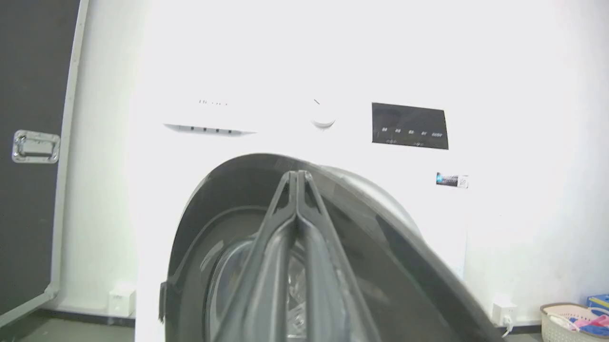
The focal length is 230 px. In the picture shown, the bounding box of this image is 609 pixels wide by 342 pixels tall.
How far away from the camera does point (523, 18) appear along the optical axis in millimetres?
1026

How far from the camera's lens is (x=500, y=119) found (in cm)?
100.7

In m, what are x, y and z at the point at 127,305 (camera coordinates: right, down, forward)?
(-0.689, 0.554, 0.889)

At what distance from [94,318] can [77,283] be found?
16.1 centimetres

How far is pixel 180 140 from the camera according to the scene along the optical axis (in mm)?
412

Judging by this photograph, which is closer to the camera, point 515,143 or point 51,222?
point 51,222

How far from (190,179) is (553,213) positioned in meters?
1.514

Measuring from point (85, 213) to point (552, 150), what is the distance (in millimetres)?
2068

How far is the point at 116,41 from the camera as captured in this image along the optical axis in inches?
35.45

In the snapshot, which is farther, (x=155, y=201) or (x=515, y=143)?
(x=515, y=143)

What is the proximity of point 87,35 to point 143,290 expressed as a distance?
1.106m

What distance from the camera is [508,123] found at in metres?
1.010

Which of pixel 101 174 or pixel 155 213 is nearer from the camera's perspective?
pixel 155 213

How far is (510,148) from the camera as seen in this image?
1008 millimetres

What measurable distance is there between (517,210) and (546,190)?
18.4cm

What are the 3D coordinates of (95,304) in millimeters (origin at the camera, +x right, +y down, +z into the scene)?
(-838, 567, 903)

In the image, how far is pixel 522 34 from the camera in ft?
3.356

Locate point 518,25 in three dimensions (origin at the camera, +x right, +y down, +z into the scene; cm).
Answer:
(102.7, -66.5, 102.3)

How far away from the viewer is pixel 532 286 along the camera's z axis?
1003mm

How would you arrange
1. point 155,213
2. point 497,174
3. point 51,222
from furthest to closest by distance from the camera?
point 497,174 > point 51,222 > point 155,213

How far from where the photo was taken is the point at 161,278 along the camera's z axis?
38.7cm

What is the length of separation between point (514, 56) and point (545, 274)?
102.8cm

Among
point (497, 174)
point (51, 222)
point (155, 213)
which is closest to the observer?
point (155, 213)
